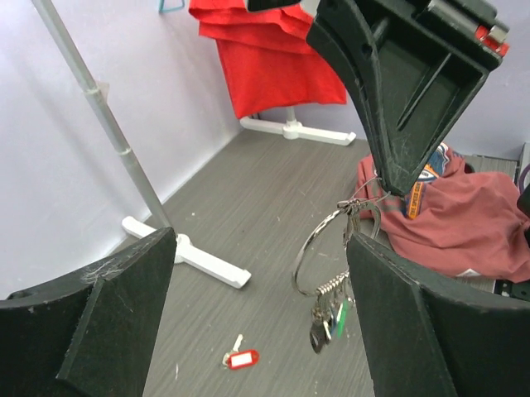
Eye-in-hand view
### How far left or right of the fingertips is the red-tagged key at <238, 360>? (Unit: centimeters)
left: 3.9

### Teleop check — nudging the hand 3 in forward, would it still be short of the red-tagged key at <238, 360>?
No.

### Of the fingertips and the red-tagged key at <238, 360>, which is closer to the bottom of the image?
The red-tagged key at <238, 360>.

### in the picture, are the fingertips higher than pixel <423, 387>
Yes.

